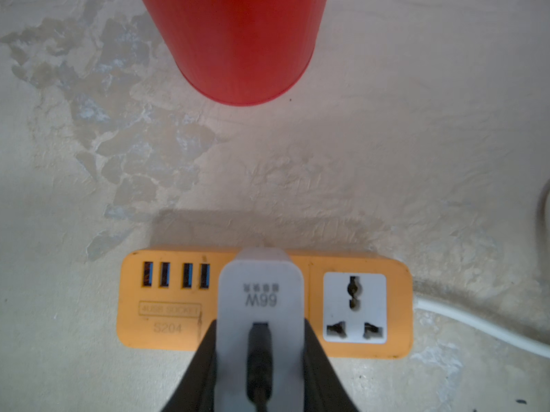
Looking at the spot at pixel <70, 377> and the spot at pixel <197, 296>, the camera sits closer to the spot at pixel <197, 296>.
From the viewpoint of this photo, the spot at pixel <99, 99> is 16.1 centimeters away.
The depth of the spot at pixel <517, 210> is 17.0 centimeters.
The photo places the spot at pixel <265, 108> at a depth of 16.7 centimeters.
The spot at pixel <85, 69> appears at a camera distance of 16.3 centimeters.
